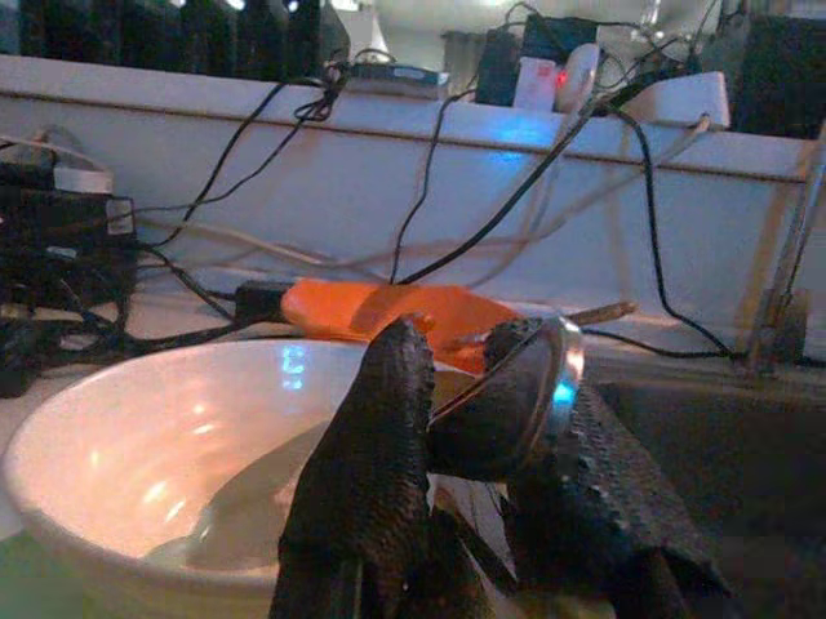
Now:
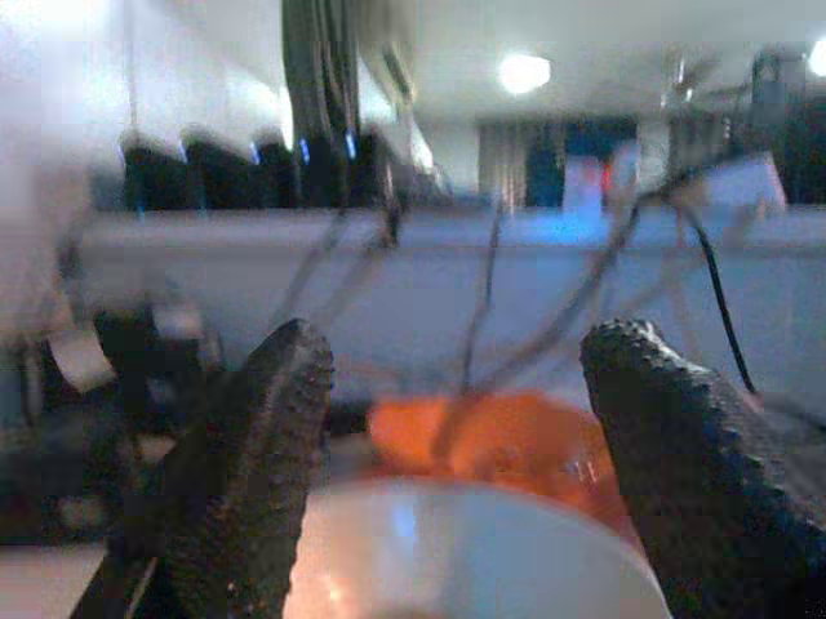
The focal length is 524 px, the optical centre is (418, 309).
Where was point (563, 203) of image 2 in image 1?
[514, 99]
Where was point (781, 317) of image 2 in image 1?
[705, 239]
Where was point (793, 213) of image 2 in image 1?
[734, 135]
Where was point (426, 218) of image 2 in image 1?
[369, 99]
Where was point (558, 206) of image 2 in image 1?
[508, 103]
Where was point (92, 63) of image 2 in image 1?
out of view
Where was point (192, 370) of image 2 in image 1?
[99, 237]
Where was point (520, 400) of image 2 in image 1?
[445, 293]
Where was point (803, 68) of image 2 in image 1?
out of view
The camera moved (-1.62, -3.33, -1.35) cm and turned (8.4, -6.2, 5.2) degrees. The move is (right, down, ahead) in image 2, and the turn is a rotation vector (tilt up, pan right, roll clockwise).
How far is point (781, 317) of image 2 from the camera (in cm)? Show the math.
Same point in image 1: (705, 239)
Lens distortion: small
Corrected for the turn = (705, 239) rotated by (-8.4, 6.2, -5.2) degrees = (775, 284)
Parallax in y = 284 − 317 = -33 px
Pixels from centre = 284 − 309 = -25 px
Depth = (focal length × move down − pixels from centre × move ahead) ÷ parallax = (524 × (-3.33) − (-25) × (-1.35)) ÷ (-33) = (-1744.92 − 33.75) ÷ (-33) = -1778.67 ÷ (-33) = 53.9 cm
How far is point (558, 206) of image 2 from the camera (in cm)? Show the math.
Same point in image 1: (508, 103)
Lens distortion: small
Corrected for the turn = (508, 103) rotated by (-8.4, 6.2, -5.2) degrees = (547, 174)
Parallax in y = 174 − 206 = -32 px
Pixels from centre = 174 − 309 = -135 px
Depth = (focal length × move down − pixels from centre × move ahead) ÷ parallax = (524 × (-3.33) − (-135) × (-1.35)) ÷ (-32) = (-1744.92 − 182.25) ÷ (-32) = -1927.17 ÷ (-32) = 60.2 cm
